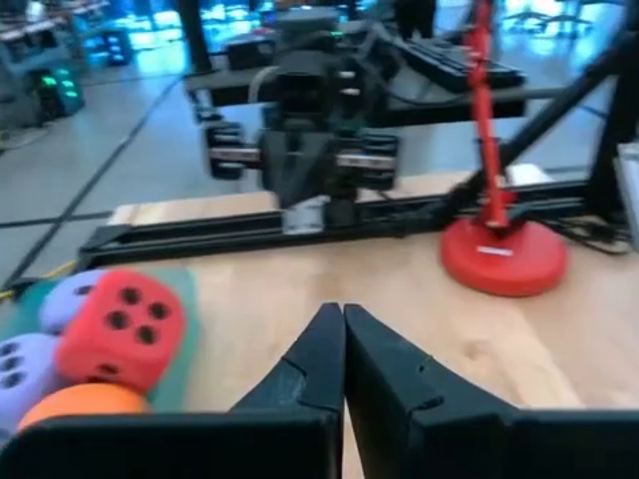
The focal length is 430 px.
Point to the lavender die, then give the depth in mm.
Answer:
[9, 379], 335 mm

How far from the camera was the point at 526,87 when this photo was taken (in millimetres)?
878

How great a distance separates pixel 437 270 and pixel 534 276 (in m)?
0.107

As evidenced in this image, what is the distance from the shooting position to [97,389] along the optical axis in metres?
0.320

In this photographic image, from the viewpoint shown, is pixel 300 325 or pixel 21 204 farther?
pixel 21 204

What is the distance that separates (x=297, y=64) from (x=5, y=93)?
422.5 cm

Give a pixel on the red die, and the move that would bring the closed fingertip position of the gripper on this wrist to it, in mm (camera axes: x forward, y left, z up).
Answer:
(124,327), offset (220, 158, -49)

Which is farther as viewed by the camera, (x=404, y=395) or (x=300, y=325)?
(x=300, y=325)

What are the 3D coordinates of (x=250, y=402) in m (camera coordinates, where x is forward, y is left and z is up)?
(0.061, 0.010, -0.023)

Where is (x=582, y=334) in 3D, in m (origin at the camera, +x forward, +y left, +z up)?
(0.440, -0.263, -0.096)

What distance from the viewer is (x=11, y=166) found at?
3.049m

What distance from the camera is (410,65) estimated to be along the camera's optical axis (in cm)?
106.9

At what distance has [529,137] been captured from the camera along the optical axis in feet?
1.820

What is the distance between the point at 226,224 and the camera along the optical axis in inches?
24.93

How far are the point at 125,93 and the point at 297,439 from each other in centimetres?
502.6

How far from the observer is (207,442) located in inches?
1.38

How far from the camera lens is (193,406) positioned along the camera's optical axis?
1.308 ft

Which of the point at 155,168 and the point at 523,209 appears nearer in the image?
the point at 523,209

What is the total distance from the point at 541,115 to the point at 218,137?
1.322 ft
